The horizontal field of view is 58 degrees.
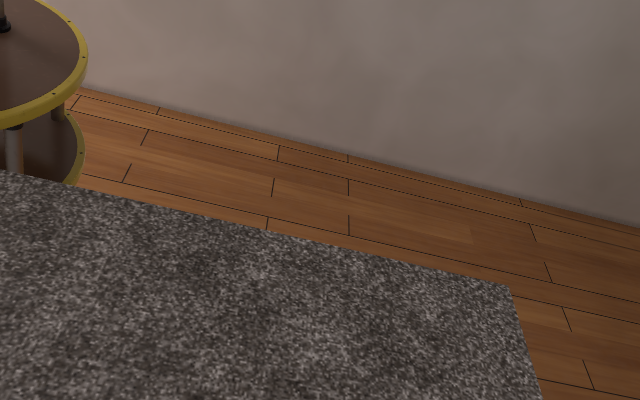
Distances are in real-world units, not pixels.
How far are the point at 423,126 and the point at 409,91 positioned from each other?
195 mm

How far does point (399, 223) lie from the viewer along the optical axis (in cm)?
249.0

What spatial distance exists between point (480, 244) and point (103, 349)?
213.8cm

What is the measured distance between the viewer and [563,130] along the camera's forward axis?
2685 millimetres

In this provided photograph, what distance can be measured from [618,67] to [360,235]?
132.4 cm

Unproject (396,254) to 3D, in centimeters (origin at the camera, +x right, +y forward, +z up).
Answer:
(30.5, 232.7, -21.8)

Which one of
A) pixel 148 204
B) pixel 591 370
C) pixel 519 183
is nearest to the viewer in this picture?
pixel 148 204

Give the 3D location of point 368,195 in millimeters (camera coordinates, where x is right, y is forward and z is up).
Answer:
(215, 2586, 20)

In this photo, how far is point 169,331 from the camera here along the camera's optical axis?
2.120ft

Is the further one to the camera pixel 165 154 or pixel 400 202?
pixel 400 202

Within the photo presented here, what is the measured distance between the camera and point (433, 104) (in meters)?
2.62

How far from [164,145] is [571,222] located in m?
1.98

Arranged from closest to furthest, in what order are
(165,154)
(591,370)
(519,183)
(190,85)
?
(591,370) → (165,154) → (190,85) → (519,183)

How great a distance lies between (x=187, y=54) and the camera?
2511 mm

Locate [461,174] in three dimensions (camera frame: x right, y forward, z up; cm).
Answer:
(69.2, 285.3, 12.5)

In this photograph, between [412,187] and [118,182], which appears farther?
[412,187]

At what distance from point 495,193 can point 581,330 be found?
837 mm

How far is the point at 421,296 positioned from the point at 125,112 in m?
2.09

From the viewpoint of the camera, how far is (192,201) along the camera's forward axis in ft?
7.33

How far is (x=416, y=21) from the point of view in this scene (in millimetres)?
2392

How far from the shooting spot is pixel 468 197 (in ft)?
9.19

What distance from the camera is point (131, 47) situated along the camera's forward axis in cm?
249.9
